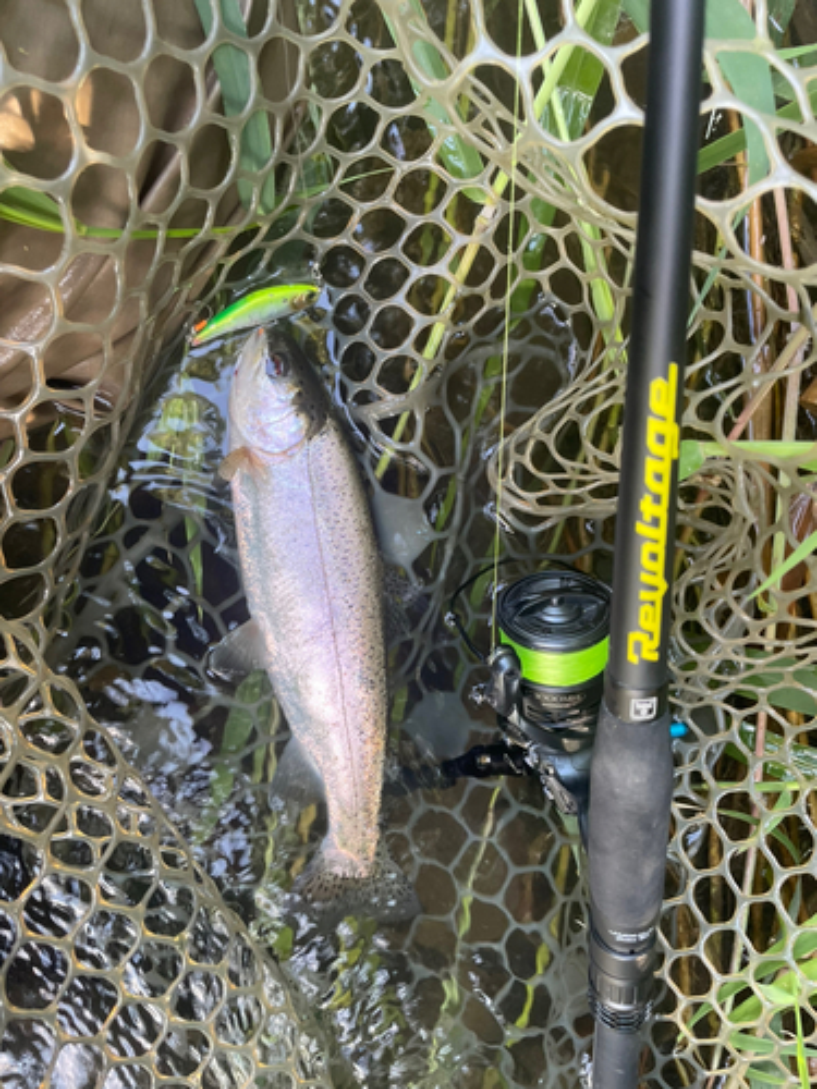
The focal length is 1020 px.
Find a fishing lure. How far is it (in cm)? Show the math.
Pixel: (255, 310)
Edge pixels: (190, 338), (316, 288)
Size in pixels = sqrt((316 - 190)^2 + (338 - 288)^2) = 136 px
True size ≈ 6.5 cm
Distance = focal length * true size / size in pixels = 1020 * 6.5 / 136 = 48.8 cm
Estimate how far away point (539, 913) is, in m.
0.643
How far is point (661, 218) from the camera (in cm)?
34.6
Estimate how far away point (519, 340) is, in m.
0.565
